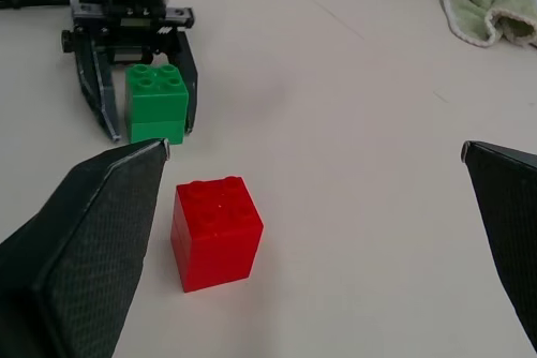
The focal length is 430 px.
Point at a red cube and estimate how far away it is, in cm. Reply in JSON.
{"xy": [215, 233], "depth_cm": 17.0}
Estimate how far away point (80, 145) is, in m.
0.239
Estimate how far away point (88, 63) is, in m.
0.259
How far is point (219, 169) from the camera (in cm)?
25.2
